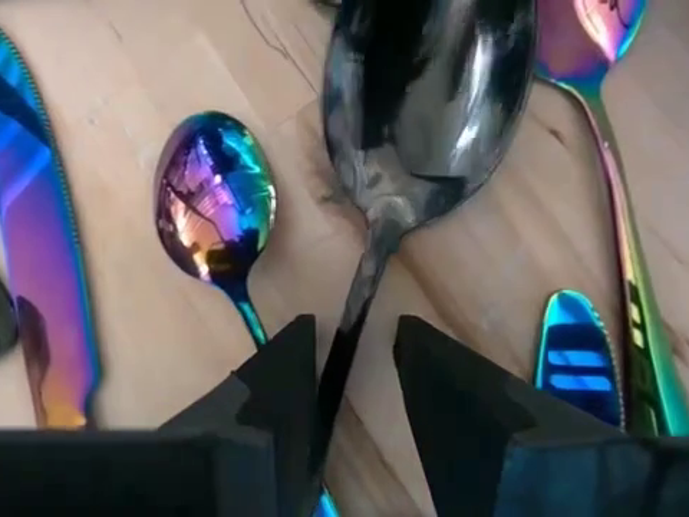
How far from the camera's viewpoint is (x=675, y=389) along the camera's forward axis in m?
0.10

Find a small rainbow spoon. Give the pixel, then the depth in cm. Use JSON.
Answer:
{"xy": [216, 194], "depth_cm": 10.1}

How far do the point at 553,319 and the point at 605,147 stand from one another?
3.9 cm

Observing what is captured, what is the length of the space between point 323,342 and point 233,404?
0.04 metres

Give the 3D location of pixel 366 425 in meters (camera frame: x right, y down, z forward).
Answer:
(0.005, 0.038, 0.107)

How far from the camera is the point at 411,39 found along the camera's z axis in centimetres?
9.0

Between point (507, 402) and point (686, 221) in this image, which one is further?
point (686, 221)

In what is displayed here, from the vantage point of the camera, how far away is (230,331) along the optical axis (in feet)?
0.36

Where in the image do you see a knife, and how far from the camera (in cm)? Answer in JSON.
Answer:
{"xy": [25, 216], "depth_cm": 11.2}

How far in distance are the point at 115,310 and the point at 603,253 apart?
4.45 inches

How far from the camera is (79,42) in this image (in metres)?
0.11

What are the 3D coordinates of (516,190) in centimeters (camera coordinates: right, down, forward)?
(3.8, -1.5, 10.6)

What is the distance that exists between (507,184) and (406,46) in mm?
37

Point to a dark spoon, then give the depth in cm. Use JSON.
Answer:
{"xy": [434, 101], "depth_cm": 9.1}

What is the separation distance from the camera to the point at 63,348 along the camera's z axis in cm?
11.2

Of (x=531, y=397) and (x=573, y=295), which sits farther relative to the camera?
(x=573, y=295)

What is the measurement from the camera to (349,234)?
10.8 cm

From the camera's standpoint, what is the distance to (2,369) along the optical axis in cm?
11.3

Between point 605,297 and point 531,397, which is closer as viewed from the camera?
point 531,397

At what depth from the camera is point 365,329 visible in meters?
0.11
